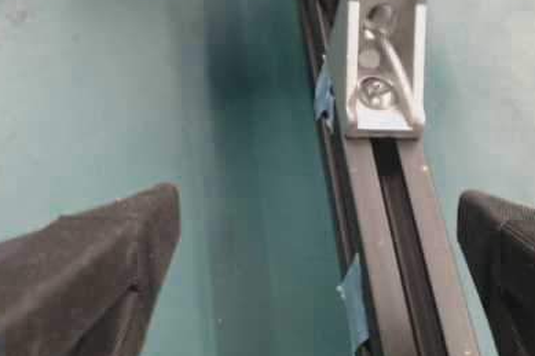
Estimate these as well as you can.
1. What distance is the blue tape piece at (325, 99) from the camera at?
The depth is 22.1 cm.
